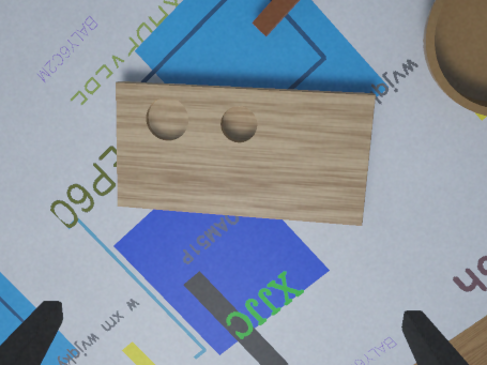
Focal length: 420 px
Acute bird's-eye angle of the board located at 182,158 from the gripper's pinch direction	1 degree
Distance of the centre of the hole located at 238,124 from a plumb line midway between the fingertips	3 centimetres
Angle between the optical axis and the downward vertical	17 degrees
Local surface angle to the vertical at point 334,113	90 degrees
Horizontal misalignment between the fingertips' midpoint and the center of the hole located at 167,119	6 centimetres
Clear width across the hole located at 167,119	2 centimetres
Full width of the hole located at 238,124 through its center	2 centimetres
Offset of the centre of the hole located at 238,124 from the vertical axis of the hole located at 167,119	4 centimetres
